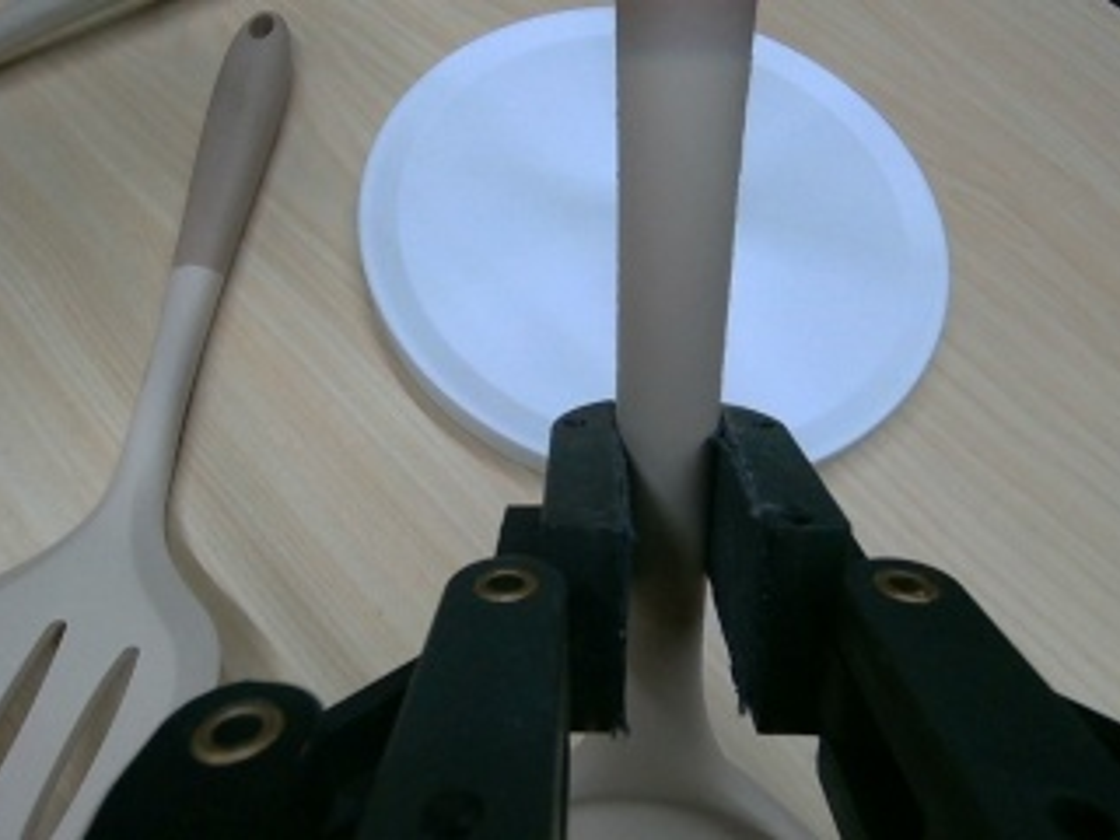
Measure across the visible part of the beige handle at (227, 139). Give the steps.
True span ≈ 2.1 cm
Endpoints: (204, 133), (268, 152)
Apparent span = sqrt((268 - 204)^2 + (152 - 133)^2) = 67 px
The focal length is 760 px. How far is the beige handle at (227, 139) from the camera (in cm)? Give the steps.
Depth = focal length * true span / apparent span = 760 * 2.1 / 67 = 23.8 cm
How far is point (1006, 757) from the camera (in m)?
0.052
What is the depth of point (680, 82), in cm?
6.7
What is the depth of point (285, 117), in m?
0.278
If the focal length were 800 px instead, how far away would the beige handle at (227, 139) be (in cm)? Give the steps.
Depth = focal length * true span / apparent span = 800 * 2.1 / 67 = 25.1 cm
